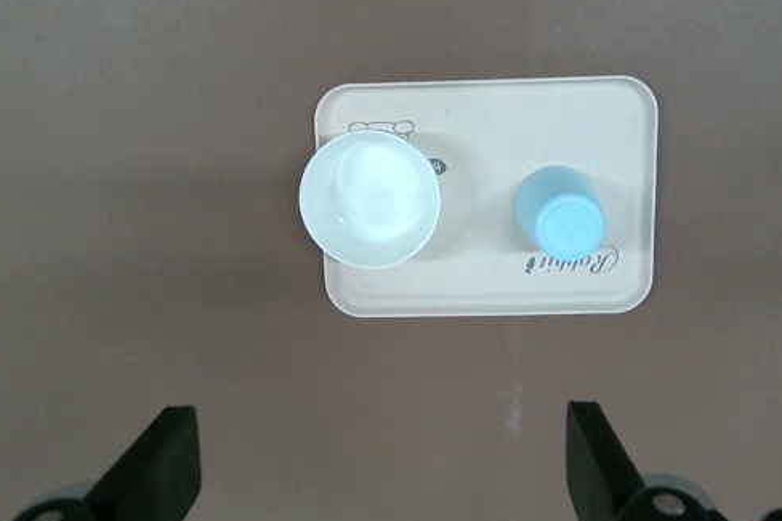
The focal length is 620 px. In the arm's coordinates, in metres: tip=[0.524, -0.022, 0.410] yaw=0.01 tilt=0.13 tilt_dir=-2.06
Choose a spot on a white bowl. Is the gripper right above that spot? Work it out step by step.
White bowl: pixel (372, 201)
Spot straight below the gripper: (440, 158)
Error right in the image ~ -0.061 m
Error up in the image ~ -0.036 m
Image right, in the arm's axes = (cos(yaw), sin(yaw)) = (cos(0.01), sin(0.01)) = (1.000, 0.010)
Image up, in the arm's axes = (-sin(yaw), cos(yaw)) = (-0.010, 1.000)
Move = error right * image right + error up * image up = -0.061 * (1.000, 0.010) + (-0.036) * (-0.010, 1.000) = (-0.061, -0.037) m
Target = tip + move = (0.524, -0.022) + (-0.061, -0.037) = (0.463, -0.059) m
Distance to move = sqrt((-0.061)**2 + (-0.037)**2) = 0.071 m
Lined up (within 0.02 m)? 0.071 >= 0.02, so no
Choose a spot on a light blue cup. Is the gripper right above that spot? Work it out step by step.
Light blue cup: pixel (556, 217)
Spot straight below the gripper: (440, 158)
Error right in the image ~ 0.094 m
Error up in the image ~ -0.033 m
Image right, in the arm's axes = (cos(yaw), sin(yaw)) = (cos(0.01), sin(0.01)) = (1.000, 0.010)
Image up, in the arm's axes = (-sin(yaw), cos(yaw)) = (-0.010, 1.000)
Move = error right * image right + error up * image up = 0.094 * (1.000, 0.010) + (-0.033) * (-0.010, 1.000) = (0.094, -0.032) m
Target = tip + move = (0.524, -0.022) + (0.094, -0.032) = (0.618, -0.054) m
Distance to move = sqrt(0.094**2 + (-0.032)**2) = 0.099 m
Lined up (within 0.02 m)? 0.099 >= 0.02, so no
